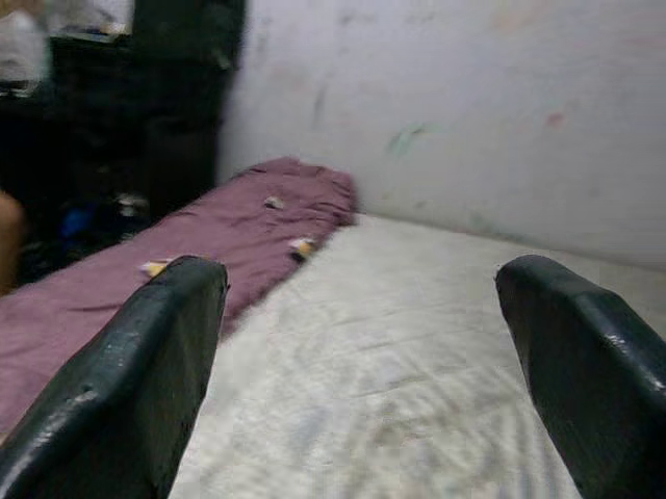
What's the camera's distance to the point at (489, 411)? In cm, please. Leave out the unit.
64.9

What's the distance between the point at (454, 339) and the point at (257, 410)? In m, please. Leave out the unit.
0.408

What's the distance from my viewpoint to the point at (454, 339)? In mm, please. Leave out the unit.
820

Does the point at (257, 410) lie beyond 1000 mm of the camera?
no

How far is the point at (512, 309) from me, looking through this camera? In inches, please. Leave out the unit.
3.9

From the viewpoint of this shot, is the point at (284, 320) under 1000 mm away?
yes

